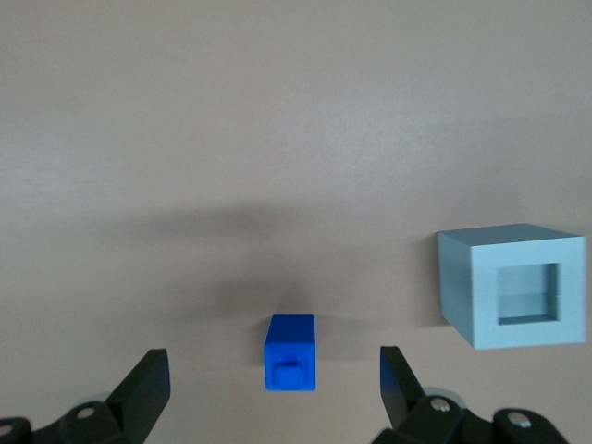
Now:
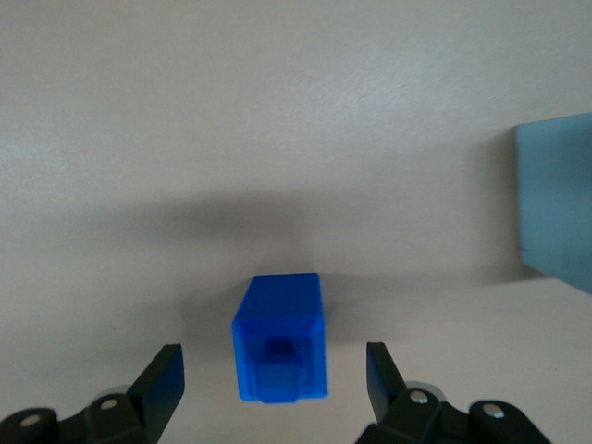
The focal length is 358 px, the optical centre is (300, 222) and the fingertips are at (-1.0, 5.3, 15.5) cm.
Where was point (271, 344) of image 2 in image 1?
[286, 357]
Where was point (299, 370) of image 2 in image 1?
[300, 372]
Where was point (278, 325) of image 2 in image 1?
[291, 345]
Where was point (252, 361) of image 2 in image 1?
[275, 365]
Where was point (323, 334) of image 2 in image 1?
[314, 351]
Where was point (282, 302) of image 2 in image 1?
[292, 332]
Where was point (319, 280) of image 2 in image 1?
[314, 320]
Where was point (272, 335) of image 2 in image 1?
[287, 353]
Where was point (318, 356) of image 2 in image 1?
[311, 363]
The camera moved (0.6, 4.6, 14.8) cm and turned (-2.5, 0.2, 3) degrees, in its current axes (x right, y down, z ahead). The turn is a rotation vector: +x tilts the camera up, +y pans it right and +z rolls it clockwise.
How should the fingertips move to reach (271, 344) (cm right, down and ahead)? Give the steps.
Match in image 1: (286, 357)
Lens distortion: small
Corrected for the turn = (286, 357) rotated by (2.5, -0.2, -3) degrees = (292, 340)
Shift in x = 292 - 271 = 21 px
Pixels from centre = 292 - 300 = -8 px
Depth = (focal length * move right - pixels from centre * move ahead) / shift = (358 * 0.6 - (-8) * 14.8) / 21 = (214.8 - (-118.4)) / 21 = 333.2 / 21 = 15.9 cm
Right of the camera = (x - centre x) * depth / focal length = (271 - 300) * 15.9 / 358 = -1.3 cm
Down from the camera = (y - centre y) * depth / focal length = (344 - 222) * 15.9 / 358 = 5.4 cm
Offset = (right, down, depth) - fingertips = (-1.3, 5.4, 15.9) - (-1.0, 5.3, 15.5) = (-0.3, 0.1, 0.4) cm
Between the fingers? yes
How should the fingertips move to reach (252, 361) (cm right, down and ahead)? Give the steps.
Match in image 1: (275, 365)
Lens distortion: small
Corrected for the turn = (275, 365) rotated by (2.5, -0.2, -3) degrees = (281, 348)
Shift in x = 281 - 252 = 29 px
Pixels from centre = 281 - 300 = -19 px
Depth = (focal length * move right - pixels from centre * move ahead) / shift = (358 * 0.6 - (-19) * 14.8) / 29 = (214.8 - (-281.2)) / 29 = 496 / 29 = 17.1 cm
Right of the camera = (x - centre x) * depth / focal length = (252 - 300) * 17.1 / 358 = -2.3 cm
Down from the camera = (y - centre y) * depth / focal length = (361 - 222) * 17.1 / 358 = 6.6 cm
Offset = (right, down, depth) - fingertips = (-2.3, 6.6, 17.1) - (-1.0, 5.3, 15.5) = (-1.3, 1.3, 1.6) cm
Between the fingers? maybe
